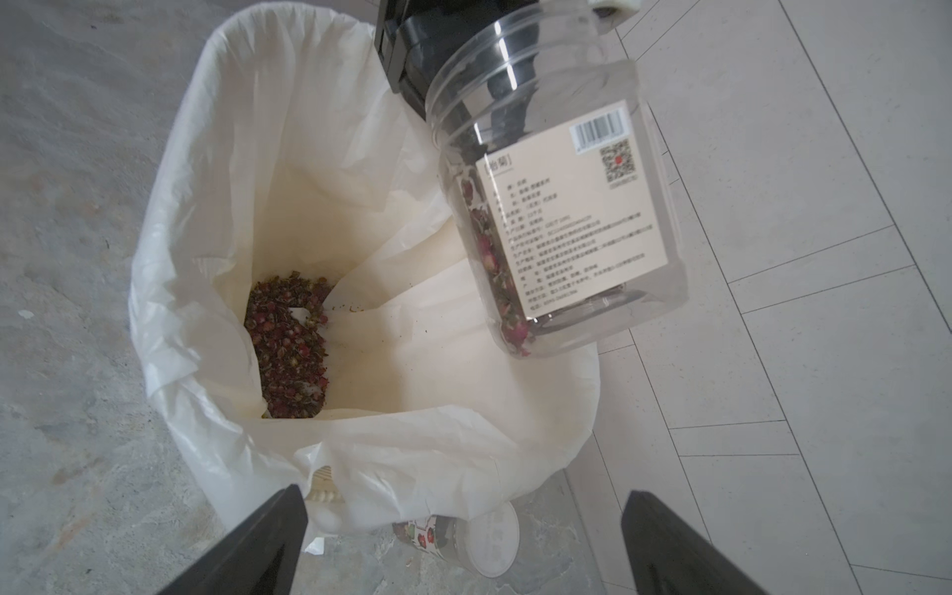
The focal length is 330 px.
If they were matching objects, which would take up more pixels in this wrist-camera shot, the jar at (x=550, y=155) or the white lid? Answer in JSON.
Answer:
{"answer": "the jar"}
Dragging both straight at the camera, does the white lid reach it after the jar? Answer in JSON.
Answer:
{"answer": "yes"}
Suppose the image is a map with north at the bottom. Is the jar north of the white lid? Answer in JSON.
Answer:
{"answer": "no"}
